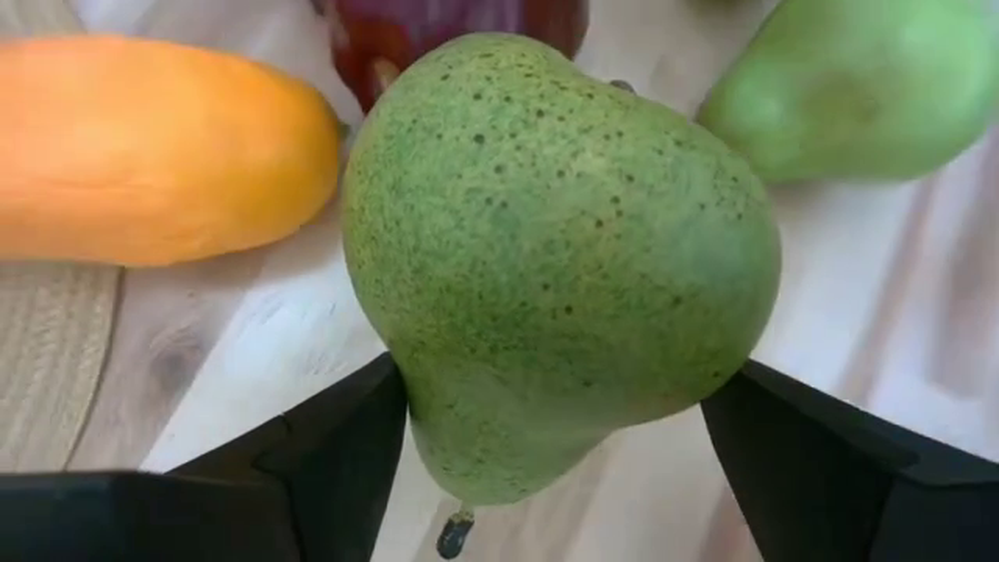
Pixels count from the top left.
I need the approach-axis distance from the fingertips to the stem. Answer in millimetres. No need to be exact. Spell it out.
twenty-nine millimetres
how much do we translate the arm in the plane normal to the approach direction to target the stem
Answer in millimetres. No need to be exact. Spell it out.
twenty-seven millimetres left, seventy-five millimetres down
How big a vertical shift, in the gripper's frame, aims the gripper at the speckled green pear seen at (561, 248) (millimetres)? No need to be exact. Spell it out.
thirty-eight millimetres up
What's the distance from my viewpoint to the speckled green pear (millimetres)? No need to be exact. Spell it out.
sixty-four millimetres
